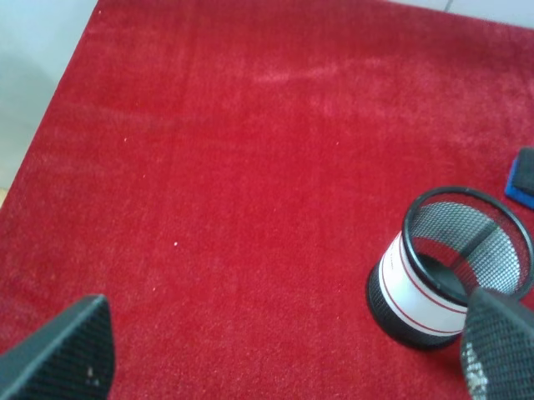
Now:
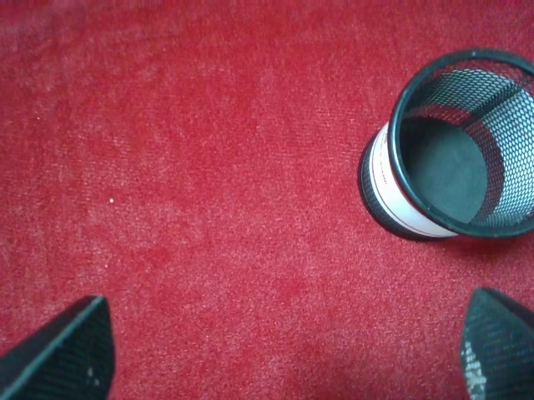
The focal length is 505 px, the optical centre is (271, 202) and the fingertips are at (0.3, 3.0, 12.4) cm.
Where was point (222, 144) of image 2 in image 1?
[269, 231]
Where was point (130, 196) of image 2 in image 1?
[190, 245]
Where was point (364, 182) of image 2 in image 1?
[371, 284]
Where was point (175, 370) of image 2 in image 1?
[180, 391]
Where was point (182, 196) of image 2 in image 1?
[228, 257]
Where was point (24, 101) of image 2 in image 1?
[138, 163]
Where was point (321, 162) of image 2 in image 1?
[340, 264]
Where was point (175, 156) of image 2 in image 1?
[232, 228]
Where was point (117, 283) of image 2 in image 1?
[156, 305]
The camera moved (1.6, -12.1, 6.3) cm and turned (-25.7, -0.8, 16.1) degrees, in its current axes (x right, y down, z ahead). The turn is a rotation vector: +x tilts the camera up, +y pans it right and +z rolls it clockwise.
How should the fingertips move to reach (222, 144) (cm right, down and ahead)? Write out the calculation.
Same point in image 1: (269, 231)
Lens distortion: small
Without the rotation = (269, 231) rotated by (25.7, 0.8, -16.1) degrees = (251, -5)
Shift in y = -5 - 144 = -149 px
Pixels from centre = -5 - 202 = -207 px
Depth = (focal length * move down - pixels from centre * move ahead) / shift = (505 * (-12.1) - (-207) * 6.3) / (-149) = (-6110.5 - (-1304.1)) / (-149) = -4806.4 / (-149) = 32.3 cm
Right of the camera = (x - centre x) * depth / focal length = (222 - 271) * 32.3 / 505 = -3.1 cm
Down from the camera = (y - centre y) * depth / focal length = (144 - 202) * 32.3 / 505 = -3.7 cm
Offset = (right, down, depth) - fingertips = (-3.1, -3.7, 32.3) - (0.3, 3.0, 12.4) = (-3.4, -6.7, 19.9) cm
Between the fingers? no
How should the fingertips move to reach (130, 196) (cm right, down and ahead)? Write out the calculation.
Same point in image 1: (190, 245)
Lens distortion: small
Without the rotation = (190, 245) rotated by (25.7, 0.8, -16.1) degrees = (176, 35)
Shift in y = 35 - 196 = -161 px
Pixels from centre = 35 - 202 = -167 px
Depth = (focal length * move down - pixels from centre * move ahead) / shift = (505 * (-12.1) - (-167) * 6.3) / (-161) = (-6110.5 - (-1052.1)) / (-161) = -5058.4 / (-161) = 31.4 cm
Right of the camera = (x - centre x) * depth / focal length = (130 - 271) * 31.4 / 505 = -8.8 cm
Down from the camera = (y - centre y) * depth / focal length = (196 - 202) * 31.4 / 505 = -0.4 cm
Offset = (right, down, depth) - fingertips = (-8.8, -0.4, 31.4) - (0.3, 3.0, 12.4) = (-9.1, -3.4, 19.0) cm
Between the fingers? no
